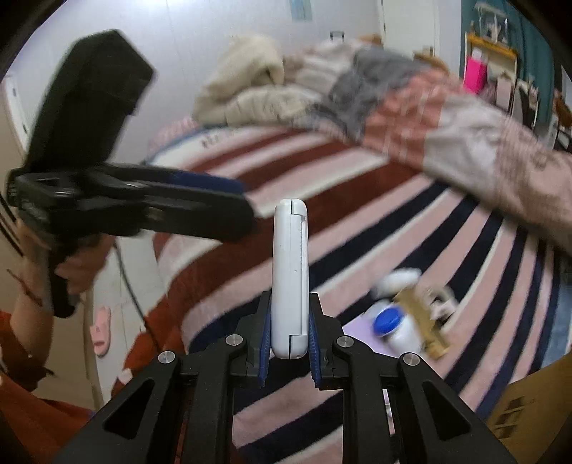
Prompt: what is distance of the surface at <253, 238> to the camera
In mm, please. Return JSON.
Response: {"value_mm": 300}

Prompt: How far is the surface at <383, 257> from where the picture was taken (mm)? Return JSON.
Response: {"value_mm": 260}

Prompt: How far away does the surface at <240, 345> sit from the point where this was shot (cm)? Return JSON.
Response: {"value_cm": 7.3}

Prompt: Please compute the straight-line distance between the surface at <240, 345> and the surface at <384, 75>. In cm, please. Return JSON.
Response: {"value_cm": 68.2}

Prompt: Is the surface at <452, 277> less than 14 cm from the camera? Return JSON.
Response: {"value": false}

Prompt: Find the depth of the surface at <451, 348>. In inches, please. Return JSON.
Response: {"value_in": 6.6}

